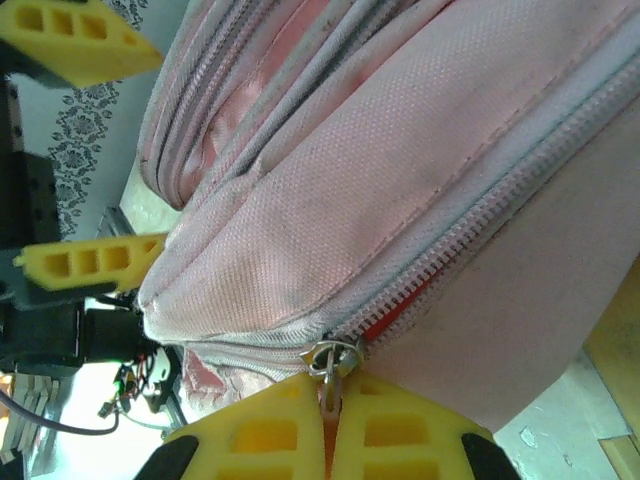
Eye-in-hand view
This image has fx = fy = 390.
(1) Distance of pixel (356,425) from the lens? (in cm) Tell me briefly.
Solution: Pixel (356,425) lies at roughly 6.8 cm from the camera.
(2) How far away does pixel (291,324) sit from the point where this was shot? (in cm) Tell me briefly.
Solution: Pixel (291,324) sits 8.5 cm from the camera.
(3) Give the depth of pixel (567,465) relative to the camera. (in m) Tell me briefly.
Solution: Pixel (567,465) is at a depth of 0.163 m.
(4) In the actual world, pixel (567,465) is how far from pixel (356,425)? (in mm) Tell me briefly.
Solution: The Euclidean distance from pixel (567,465) to pixel (356,425) measures 149 mm.
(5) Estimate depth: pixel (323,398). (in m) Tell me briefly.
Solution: The range from the camera to pixel (323,398) is 0.077 m.
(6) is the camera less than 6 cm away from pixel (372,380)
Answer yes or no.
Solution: No
